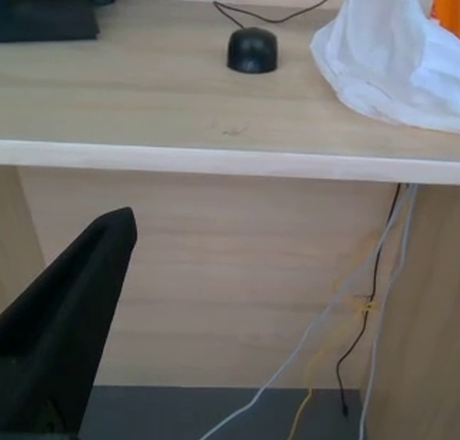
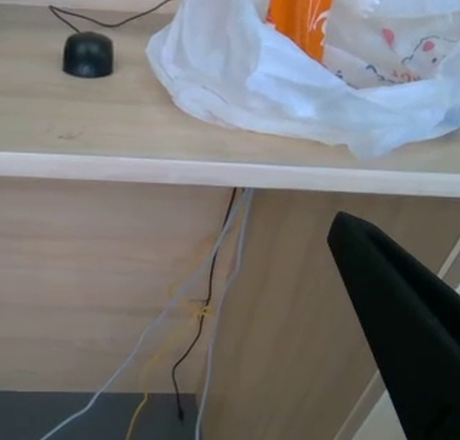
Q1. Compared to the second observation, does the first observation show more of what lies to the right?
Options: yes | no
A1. no

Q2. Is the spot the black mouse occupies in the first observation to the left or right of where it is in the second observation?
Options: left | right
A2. right

